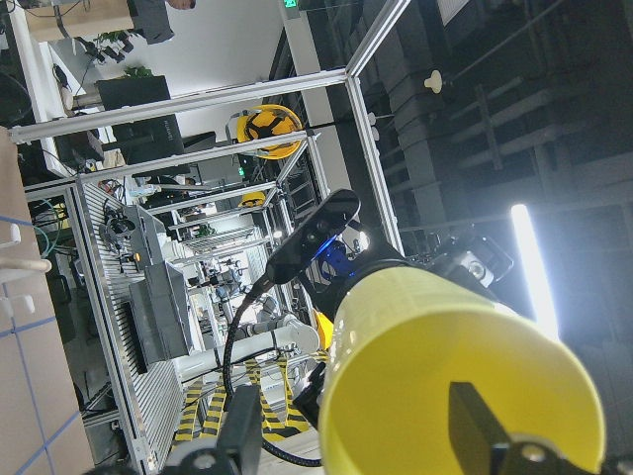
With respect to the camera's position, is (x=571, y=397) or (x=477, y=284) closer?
(x=571, y=397)

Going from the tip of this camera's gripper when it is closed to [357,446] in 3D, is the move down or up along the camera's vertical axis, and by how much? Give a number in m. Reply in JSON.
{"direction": "down", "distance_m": 0.024}

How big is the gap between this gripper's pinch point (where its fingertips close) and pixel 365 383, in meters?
0.019

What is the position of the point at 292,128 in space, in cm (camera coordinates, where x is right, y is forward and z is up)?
(-11.4, 194.7, 47.2)

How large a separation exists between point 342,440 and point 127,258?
205.6 cm

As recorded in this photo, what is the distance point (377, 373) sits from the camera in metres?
0.179

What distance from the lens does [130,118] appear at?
1186mm

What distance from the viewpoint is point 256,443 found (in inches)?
4.97

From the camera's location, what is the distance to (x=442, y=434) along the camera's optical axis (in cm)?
18.3

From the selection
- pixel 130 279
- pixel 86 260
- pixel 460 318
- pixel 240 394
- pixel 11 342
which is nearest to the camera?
pixel 240 394

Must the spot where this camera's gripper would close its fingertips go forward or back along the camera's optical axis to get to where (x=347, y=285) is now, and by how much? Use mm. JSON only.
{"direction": "forward", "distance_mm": 149}

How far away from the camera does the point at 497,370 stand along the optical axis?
0.171 metres

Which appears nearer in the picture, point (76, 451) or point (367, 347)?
point (367, 347)

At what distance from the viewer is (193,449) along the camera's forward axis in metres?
0.114

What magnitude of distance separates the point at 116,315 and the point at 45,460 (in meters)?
0.873

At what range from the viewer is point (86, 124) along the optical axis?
116.8 centimetres

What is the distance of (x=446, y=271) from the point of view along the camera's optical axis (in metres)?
0.237

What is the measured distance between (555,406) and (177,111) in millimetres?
1211

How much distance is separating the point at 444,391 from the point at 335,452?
1.98 inches

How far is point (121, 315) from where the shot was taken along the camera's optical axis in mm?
1793

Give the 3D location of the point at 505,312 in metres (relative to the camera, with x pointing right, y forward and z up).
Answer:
(0.064, 0.156, -0.025)

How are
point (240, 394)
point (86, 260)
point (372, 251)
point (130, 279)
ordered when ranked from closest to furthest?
1. point (240, 394)
2. point (372, 251)
3. point (86, 260)
4. point (130, 279)

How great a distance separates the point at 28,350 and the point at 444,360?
1.039 m

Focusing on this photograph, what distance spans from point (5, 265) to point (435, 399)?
0.605m

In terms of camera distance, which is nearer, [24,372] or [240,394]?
[240,394]

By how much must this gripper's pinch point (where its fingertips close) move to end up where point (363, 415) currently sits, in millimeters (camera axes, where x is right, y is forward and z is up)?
(5, 20, -12)

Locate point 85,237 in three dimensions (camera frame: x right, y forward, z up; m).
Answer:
(-0.856, 1.680, 0.009)
